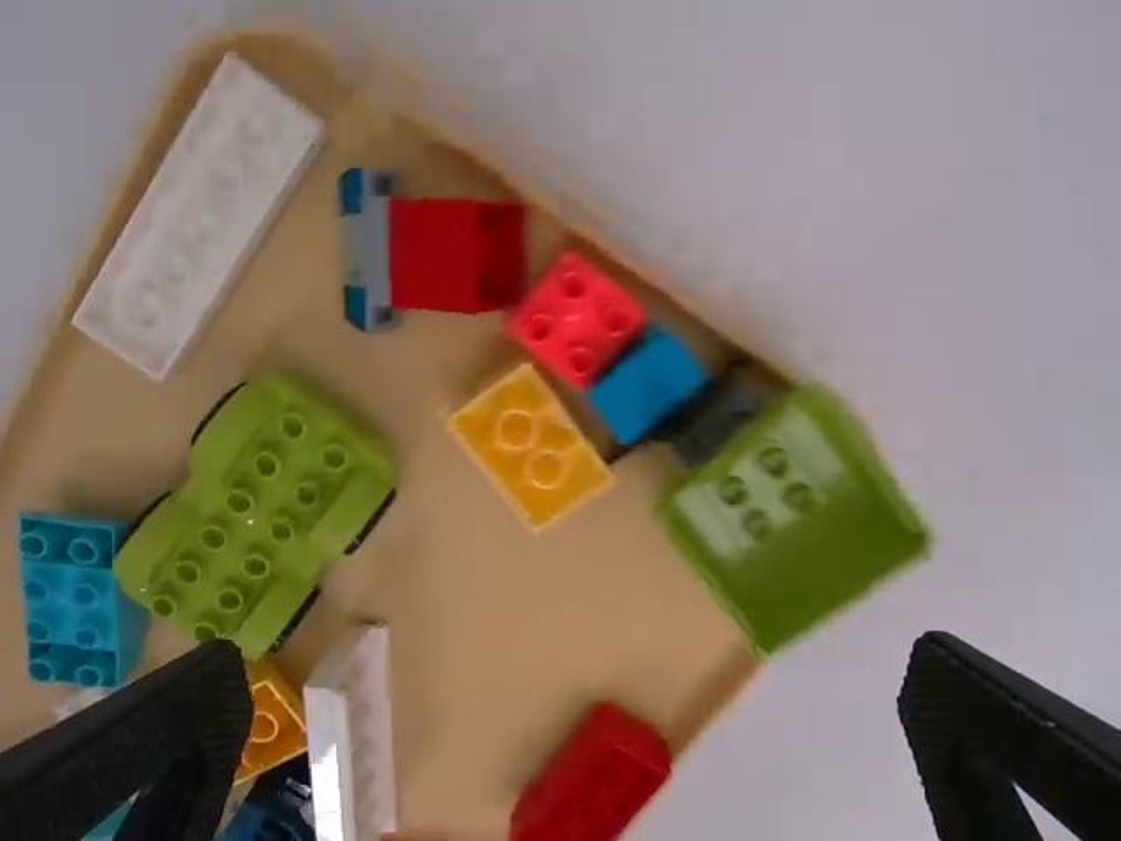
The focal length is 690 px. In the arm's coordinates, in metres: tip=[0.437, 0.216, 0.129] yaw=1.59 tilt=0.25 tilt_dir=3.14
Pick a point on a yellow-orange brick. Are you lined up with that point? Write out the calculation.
Yellow-orange brick: at (528, 449)
Spot straight below the gripper: (574, 445)
Error right in the picture ≈ -0.015 m
Error up in the picture ≈ -0.002 m
Picture right, in the arm's axes = (cos(yaw), sin(yaw)) = (cos(1.59), sin(1.59)) = (-0.019, 1.000)
Picture up, in the arm's axes = (-sin(yaw), cos(yaw)) = (-1.000, -0.019)
Move = error right · picture right + error up · picture up = -0.015 · (-0.019, 1.000) + (-0.002) · (-1.000, -0.019) = (0.002, -0.015) m
Goal = tip + move = (0.437, 0.216) + (0.002, -0.015) = (0.439, 0.201) m
Length of the move = √(0.002² + (-0.015)²) = 0.015 m
Lined up (within 0.02 m)? 0.015 < 0.02, so yes
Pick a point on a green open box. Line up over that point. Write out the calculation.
Green open box: at (799, 519)
Spot straight below the gripper: (574, 445)
Error right in the picture ≈ 0.072 m
Error up in the picture ≈ -0.021 m
Picture right, in the arm's axes = (cos(yaw), sin(yaw)) = (cos(1.59), sin(1.59)) = (-0.019, 1.000)
Picture up, in the arm's axes = (-sin(yaw), cos(yaw)) = (-1.000, -0.019)
Move = error right · picture right + error up · picture up = 0.072 · (-0.019, 1.000) + (-0.021) · (-1.000, -0.019) = (0.020, 0.072) m
Goal = tip + move = (0.437, 0.216) + (0.020, 0.072) = (0.457, 0.288) m
Length of the move = √(0.020² + 0.072²) = 0.075 m
Lined up to begin with (within 0.02 m)? 0.075 ≥ 0.02, so no
